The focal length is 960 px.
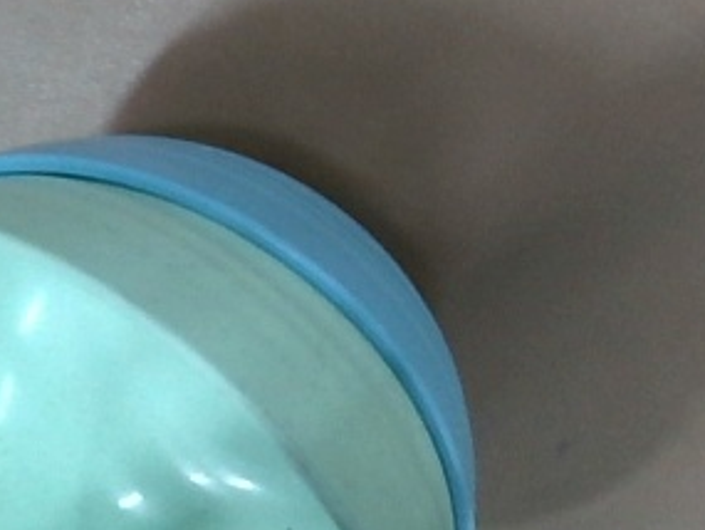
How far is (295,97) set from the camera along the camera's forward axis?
0.196m

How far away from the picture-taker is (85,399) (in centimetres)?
22.6

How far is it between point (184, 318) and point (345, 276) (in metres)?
0.031

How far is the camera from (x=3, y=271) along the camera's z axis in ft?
0.683

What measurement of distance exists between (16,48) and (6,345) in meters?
0.063

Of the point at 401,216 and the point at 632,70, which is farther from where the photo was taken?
the point at 401,216

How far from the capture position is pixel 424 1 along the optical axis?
17.9cm

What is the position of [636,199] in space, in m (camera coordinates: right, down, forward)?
(0.056, -0.013, 0.183)

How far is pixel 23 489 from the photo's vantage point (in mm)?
223

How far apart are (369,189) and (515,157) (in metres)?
0.032

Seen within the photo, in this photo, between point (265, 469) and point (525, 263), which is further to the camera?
point (265, 469)

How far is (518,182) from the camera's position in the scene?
0.189 m

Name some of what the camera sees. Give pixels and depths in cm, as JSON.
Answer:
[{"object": "blue bowl", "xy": [337, 271], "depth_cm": 15.8}, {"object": "green bowl", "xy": [43, 392], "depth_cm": 22.3}]

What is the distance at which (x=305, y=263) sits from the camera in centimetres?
15.5

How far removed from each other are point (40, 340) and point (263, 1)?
90 millimetres

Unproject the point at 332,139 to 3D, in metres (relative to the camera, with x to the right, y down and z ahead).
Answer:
(-0.004, -0.026, 0.197)

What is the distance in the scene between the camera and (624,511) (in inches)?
8.48

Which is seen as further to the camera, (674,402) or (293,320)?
(674,402)
